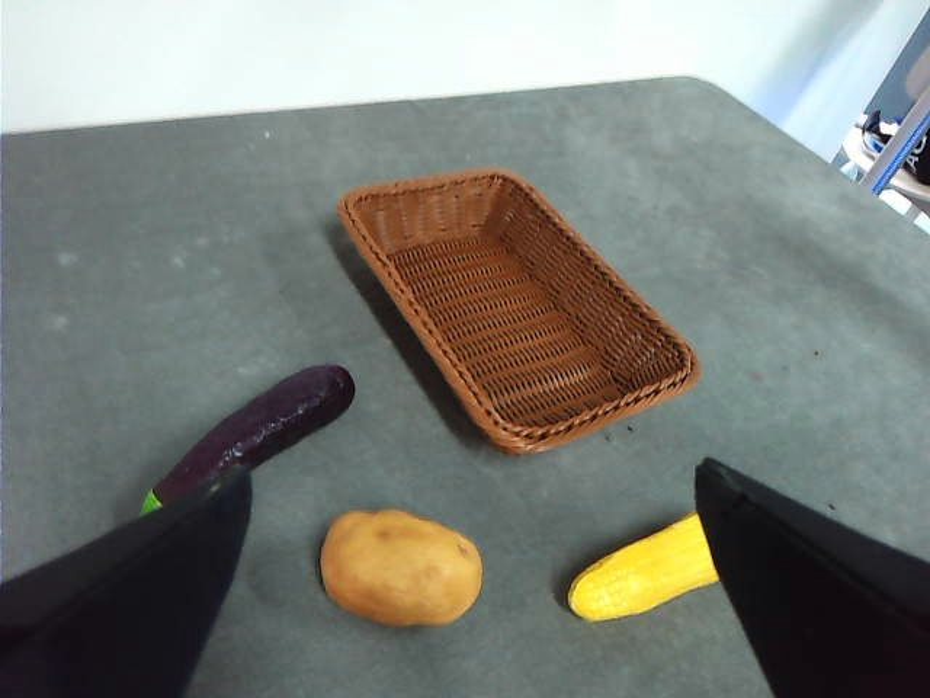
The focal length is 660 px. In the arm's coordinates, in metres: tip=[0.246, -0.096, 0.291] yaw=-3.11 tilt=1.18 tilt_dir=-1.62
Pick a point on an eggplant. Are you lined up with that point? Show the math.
Eggplant: at (317, 393)
Going straight down, the gripper lands: below the image
Error right in the image ≈ -0.066 m
Error up in the image ≈ 0.229 m
Image right, in the arm's axes = (cos(yaw), sin(yaw)) = (cos(-3.11), sin(-3.11)) = (-1.000, -0.032)
Image up, in the arm's axes = (-sin(yaw), cos(yaw)) = (0.032, -1.000)
Move = error right × image right + error up × image up = -0.066 × (-1.000, -0.032) + 0.229 × (0.032, -1.000) = (0.073, -0.227) m
Target = tip + move = (0.246, -0.096) + (0.073, -0.227) = (0.319, -0.323) m
Distance to move = √(0.073² + (-0.227)²) = 0.238 m
Lined up (within 0.02 m)? 0.238 ≥ 0.02, so no
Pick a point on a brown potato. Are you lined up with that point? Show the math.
Brown potato: at (398, 567)
Going straight down, the gripper lands: below the image
Error right in the image ≈ -0.001 m
Error up in the image ≈ 0.101 m
Image right, in the arm's axes = (cos(yaw), sin(yaw)) = (cos(-3.11), sin(-3.11)) = (-1.000, -0.032)
Image up, in the arm's axes = (-sin(yaw), cos(yaw)) = (0.032, -1.000)
Move = error right × image right + error up × image up = -0.001 × (-1.000, -0.032) + 0.101 × (0.032, -1.000) = (0.004, -0.101) m
Target = tip + move = (0.246, -0.096) + (0.004, -0.101) = (0.250, -0.197) m
Distance to move = √(0.004² + (-0.101)²) = 0.101 m
Lined up (within 0.02 m)? 0.101 ≥ 0.02, so no
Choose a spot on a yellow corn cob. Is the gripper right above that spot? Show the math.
Yellow corn cob: at (663, 566)
Going straight down, the gripper lands: below the image
Error right in the image ≈ 0.164 m
Error up in the image ≈ 0.128 m
Image right, in the arm's axes = (cos(yaw), sin(yaw)) = (cos(-3.11), sin(-3.11)) = (-1.000, -0.032)
Image up, in the arm's axes = (-sin(yaw), cos(yaw)) = (0.032, -1.000)
Move = error right × image right + error up × image up = 0.164 × (-1.000, -0.032) + 0.128 × (0.032, -1.000) = (-0.160, -0.133) m
Target = tip + move = (0.246, -0.096) + (-0.160, -0.133) = (0.086, -0.229) m
Distance to move = √((-0.160)² + (-0.133)²) = 0.208 m
Lined up (within 0.02 m)? 0.208 ≥ 0.02, so no
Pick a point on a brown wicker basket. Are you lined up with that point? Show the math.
Brown wicker basket: at (550, 349)
Going straight down, the gripper lands: below the image
Error right in the image ≈ 0.115 m
Error up in the image ≈ 0.335 m
Image right, in the arm's axes = (cos(yaw), sin(yaw)) = (cos(-3.11), sin(-3.11)) = (-1.000, -0.032)
Image up, in the arm's axes = (-sin(yaw), cos(yaw)) = (0.032, -1.000)
Move = error right × image right + error up × image up = 0.115 × (-1.000, -0.032) + 0.335 × (0.032, -1.000) = (-0.104, -0.339) m
Target = tip + move = (0.246, -0.096) + (-0.104, -0.339) = (0.142, -0.435) m
Distance to move = √((-0.104)² + (-0.339)²) = 0.355 m
Lined up (within 0.02 m)? 0.355 ≥ 0.02, so no
